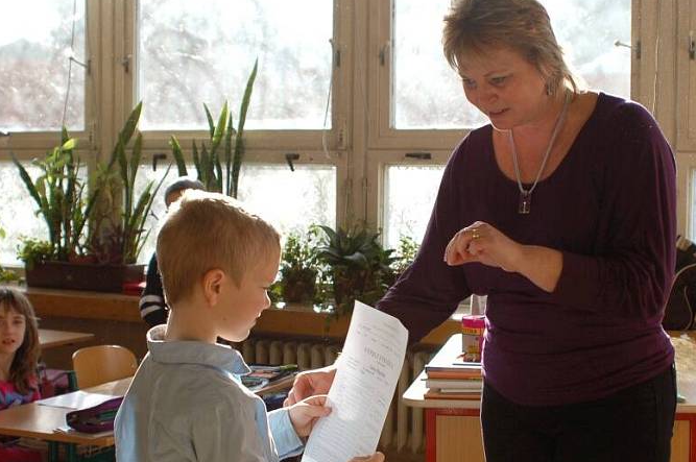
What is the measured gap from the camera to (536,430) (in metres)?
1.76

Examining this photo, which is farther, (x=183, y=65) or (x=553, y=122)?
(x=183, y=65)

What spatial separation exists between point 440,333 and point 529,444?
107 inches

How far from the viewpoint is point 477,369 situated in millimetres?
2869

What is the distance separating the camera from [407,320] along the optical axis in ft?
6.59

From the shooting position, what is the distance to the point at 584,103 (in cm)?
181

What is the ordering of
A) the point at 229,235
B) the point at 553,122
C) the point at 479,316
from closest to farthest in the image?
the point at 229,235
the point at 553,122
the point at 479,316

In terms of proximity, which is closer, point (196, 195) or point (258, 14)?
point (196, 195)

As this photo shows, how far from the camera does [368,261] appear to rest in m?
4.59

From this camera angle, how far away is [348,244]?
4680mm

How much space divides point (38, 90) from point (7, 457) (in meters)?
2.81

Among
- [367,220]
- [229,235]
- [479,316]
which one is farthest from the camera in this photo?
[367,220]

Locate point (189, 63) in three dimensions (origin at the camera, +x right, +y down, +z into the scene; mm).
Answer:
(-823, -872, 5425)

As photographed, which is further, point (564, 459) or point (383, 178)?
point (383, 178)

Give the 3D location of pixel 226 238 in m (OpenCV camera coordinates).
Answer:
(-0.17, 0.01, 1.50)

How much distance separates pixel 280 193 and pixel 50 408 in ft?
6.51

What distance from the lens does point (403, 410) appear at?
4.65 metres

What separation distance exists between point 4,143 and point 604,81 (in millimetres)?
3350

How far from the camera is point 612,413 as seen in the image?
1.69 metres

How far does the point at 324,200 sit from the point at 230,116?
62 centimetres

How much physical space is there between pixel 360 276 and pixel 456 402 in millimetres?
1854

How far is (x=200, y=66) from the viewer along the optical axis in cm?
540

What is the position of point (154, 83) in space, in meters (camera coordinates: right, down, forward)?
(-1.02, -0.78, 5.52)
